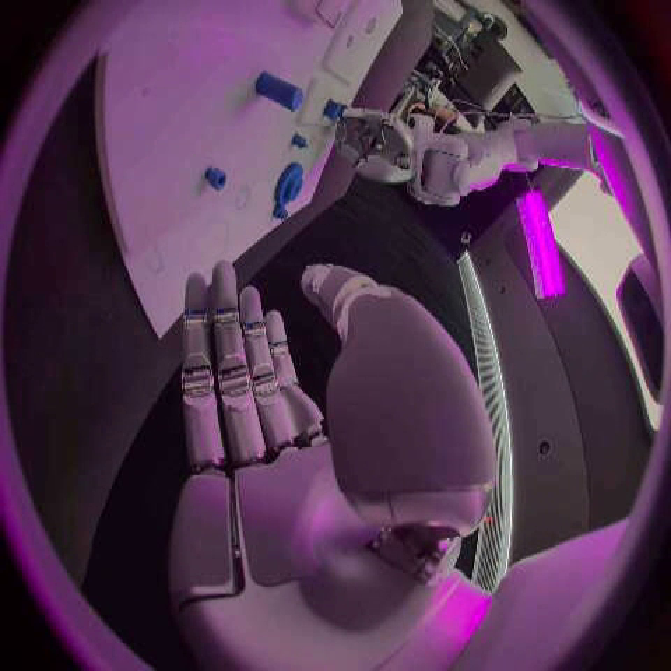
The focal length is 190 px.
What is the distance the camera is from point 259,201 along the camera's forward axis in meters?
0.225

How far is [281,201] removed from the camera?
26.0 cm

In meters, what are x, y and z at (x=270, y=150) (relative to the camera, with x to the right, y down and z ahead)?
(-0.071, -0.174, 0.175)

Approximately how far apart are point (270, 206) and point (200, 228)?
14.2 centimetres

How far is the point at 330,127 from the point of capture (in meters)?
0.264

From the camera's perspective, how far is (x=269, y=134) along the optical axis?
15.5 centimetres

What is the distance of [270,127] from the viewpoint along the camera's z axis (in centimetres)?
14.9

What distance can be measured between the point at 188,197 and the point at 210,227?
0.163 ft

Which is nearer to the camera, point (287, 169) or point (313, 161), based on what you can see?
point (287, 169)

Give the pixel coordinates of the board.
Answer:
(168,98)

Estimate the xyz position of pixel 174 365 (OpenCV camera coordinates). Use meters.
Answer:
(-0.247, 0.039, 0.235)

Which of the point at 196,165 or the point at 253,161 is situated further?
the point at 253,161

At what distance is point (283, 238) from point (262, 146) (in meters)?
0.283

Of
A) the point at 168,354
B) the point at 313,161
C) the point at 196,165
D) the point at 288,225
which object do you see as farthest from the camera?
the point at 288,225

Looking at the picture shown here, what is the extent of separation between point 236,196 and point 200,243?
59mm

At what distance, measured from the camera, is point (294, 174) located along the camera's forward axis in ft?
0.802

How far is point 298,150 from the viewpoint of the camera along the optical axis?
0.229m

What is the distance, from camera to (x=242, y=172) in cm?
15.9
